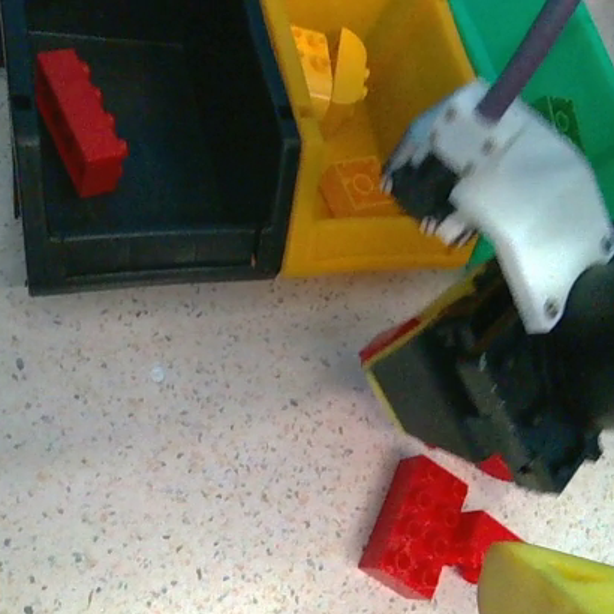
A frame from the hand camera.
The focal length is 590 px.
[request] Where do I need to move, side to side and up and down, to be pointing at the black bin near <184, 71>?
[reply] left 3.2 cm, up 6.8 cm
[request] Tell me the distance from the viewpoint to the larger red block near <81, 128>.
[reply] approximately 27.5 cm
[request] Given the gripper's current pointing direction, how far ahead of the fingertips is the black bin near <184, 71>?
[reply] approximately 32.2 cm
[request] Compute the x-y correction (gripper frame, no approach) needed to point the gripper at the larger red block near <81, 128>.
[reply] left 7.4 cm, up 4.5 cm
